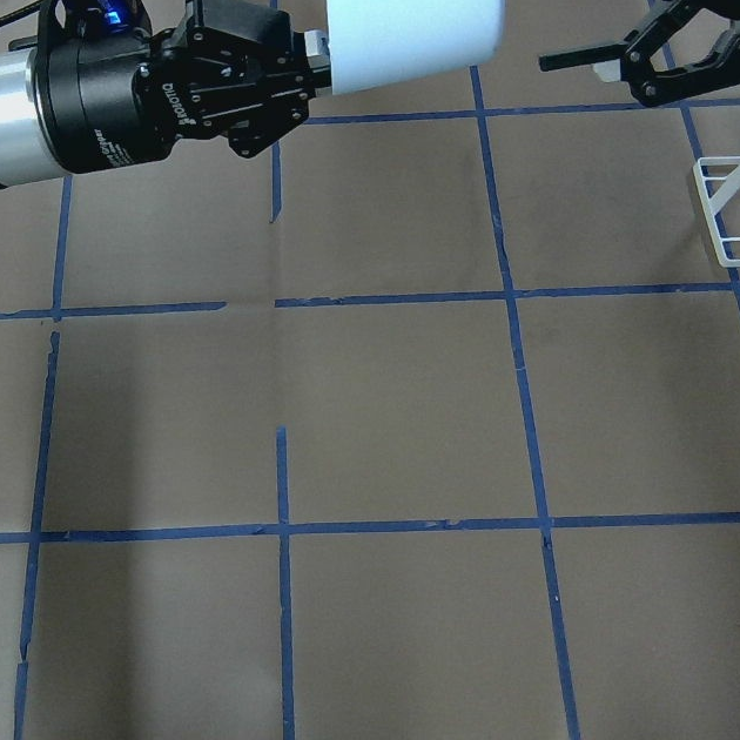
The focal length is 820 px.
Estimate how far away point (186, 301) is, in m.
0.893
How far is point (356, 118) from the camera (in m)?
0.980
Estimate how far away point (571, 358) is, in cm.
84.0
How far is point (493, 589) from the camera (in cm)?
75.4
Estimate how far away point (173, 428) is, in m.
0.831
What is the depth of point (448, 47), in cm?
39.6
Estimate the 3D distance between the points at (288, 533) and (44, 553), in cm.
23.6
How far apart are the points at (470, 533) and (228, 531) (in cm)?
22.9
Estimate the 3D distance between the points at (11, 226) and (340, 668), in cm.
59.1
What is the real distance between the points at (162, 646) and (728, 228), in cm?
72.9
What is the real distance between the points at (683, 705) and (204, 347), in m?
0.544
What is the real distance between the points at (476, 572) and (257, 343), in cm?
31.0
